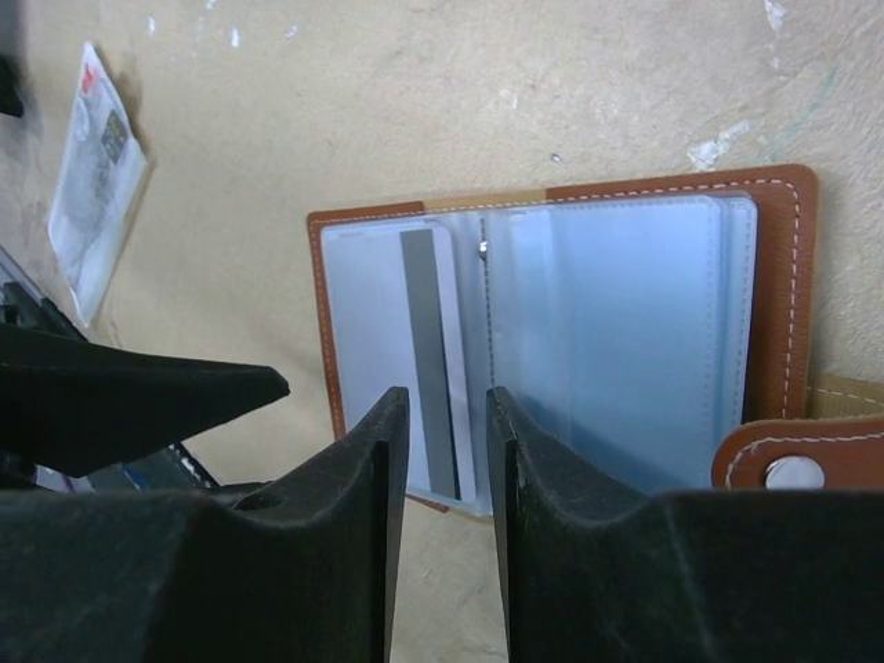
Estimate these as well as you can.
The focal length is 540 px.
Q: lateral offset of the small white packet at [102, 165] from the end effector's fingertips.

Left by 19.6cm.

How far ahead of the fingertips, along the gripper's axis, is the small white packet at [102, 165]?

18.6cm.

